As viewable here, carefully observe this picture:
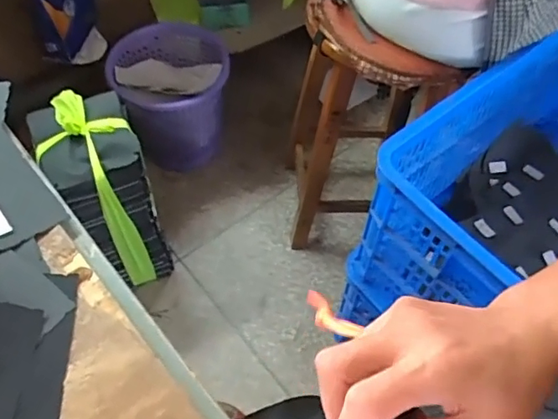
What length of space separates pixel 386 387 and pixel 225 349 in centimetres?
102.2

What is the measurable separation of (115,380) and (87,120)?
2.409 ft

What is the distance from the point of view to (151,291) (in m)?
1.28

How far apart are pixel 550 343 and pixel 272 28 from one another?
145.5 cm

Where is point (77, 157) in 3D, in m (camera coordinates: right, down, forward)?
(-0.361, -0.094, 0.969)

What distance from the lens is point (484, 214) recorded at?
98.5 centimetres

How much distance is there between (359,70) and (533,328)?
0.65m

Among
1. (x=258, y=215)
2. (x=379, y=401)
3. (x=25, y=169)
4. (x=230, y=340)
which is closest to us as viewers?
(x=379, y=401)

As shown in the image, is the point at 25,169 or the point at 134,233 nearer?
the point at 25,169

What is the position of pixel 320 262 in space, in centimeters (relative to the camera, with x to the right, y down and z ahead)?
(10.2, 13.0, 132.7)

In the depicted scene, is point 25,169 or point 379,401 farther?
point 25,169

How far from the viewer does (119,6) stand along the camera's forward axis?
1.76 m

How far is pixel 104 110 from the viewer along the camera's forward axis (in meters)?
1.07

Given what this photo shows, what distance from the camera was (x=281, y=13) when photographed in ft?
5.14

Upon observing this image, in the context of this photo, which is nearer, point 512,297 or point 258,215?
point 512,297

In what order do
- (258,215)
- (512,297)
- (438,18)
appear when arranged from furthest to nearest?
(258,215)
(438,18)
(512,297)

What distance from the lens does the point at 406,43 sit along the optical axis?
0.81 meters

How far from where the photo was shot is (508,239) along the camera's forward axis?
971mm

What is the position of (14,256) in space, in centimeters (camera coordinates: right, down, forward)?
(-20.7, 3.6, 42.4)

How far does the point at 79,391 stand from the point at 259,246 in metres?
0.98

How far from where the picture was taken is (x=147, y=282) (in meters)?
1.28

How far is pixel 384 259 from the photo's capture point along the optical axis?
0.84 m

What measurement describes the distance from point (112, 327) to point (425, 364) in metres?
0.25
